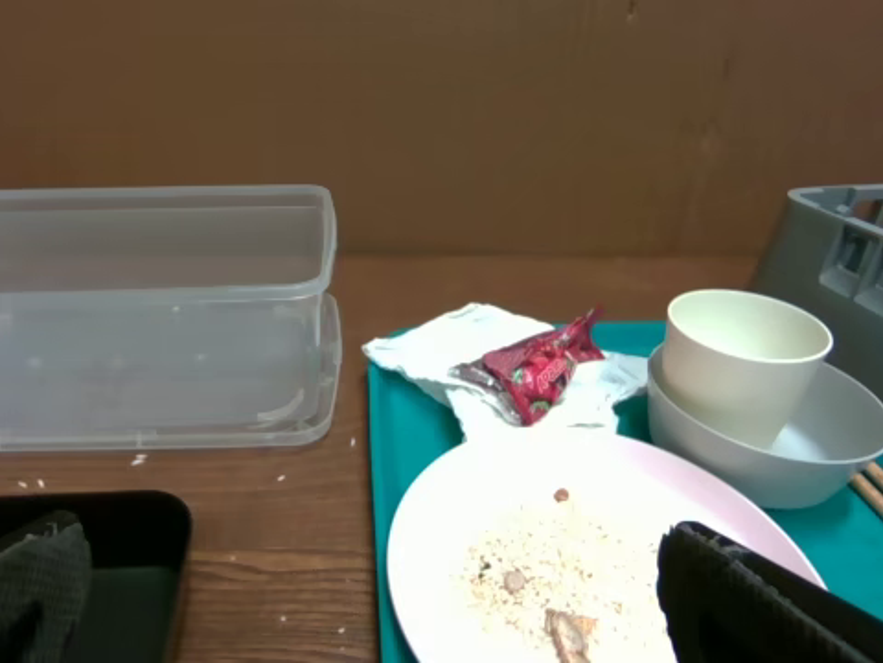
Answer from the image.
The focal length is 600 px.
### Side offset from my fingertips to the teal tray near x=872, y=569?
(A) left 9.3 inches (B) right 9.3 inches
(B) right 9.3 inches

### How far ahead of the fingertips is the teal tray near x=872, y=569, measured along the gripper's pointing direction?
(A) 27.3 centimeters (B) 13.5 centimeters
(B) 13.5 centimeters

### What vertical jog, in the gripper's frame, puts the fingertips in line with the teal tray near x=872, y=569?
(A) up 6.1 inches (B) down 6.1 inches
(B) down 6.1 inches

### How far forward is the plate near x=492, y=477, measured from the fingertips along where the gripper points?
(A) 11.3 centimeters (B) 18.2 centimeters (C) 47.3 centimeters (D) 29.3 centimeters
(B) 18.2 centimeters

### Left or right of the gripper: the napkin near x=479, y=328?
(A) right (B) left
(A) right

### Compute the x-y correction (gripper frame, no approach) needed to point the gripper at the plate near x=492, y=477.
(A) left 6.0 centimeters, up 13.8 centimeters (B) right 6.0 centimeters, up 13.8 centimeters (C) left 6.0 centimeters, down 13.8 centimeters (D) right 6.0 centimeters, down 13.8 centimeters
(D) right 6.0 centimeters, down 13.8 centimeters

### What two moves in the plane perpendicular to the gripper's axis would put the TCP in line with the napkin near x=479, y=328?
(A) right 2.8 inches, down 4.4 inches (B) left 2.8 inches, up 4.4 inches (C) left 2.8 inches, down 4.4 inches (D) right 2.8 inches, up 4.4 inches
(A) right 2.8 inches, down 4.4 inches

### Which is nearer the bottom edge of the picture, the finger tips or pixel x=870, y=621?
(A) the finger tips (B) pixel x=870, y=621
(B) pixel x=870, y=621

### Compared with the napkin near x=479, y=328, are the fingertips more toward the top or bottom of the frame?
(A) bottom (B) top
(A) bottom

